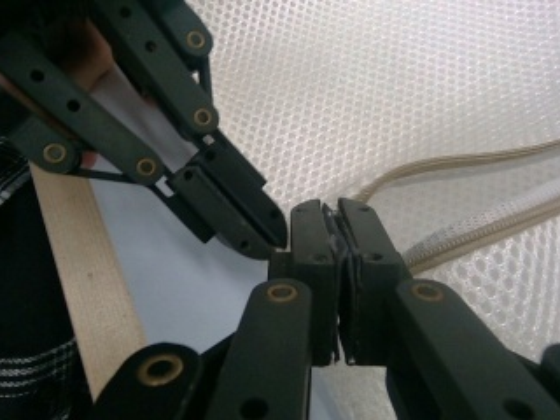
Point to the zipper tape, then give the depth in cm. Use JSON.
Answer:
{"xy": [487, 161], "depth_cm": 13.4}

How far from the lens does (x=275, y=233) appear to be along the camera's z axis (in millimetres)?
112

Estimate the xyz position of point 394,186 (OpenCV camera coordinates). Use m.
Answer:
(0.042, -0.009, 0.138)

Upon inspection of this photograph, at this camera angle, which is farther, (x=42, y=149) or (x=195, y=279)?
(x=195, y=279)

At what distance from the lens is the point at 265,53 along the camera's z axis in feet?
0.551

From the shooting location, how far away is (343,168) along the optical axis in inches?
5.69

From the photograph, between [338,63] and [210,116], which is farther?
[338,63]

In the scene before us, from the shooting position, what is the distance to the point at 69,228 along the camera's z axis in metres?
0.167

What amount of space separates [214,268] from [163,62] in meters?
0.073

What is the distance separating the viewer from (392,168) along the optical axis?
0.462 feet

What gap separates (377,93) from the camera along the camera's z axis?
154 mm

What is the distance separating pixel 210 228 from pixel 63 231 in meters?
0.088

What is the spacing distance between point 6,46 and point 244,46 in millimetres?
99

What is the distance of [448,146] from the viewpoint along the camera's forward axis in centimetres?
14.1

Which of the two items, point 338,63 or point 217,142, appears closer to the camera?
point 217,142

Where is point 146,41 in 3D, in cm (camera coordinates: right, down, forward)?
(-3.7, -4.7, 10.6)

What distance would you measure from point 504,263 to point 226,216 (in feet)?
0.293

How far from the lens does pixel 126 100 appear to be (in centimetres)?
16.4
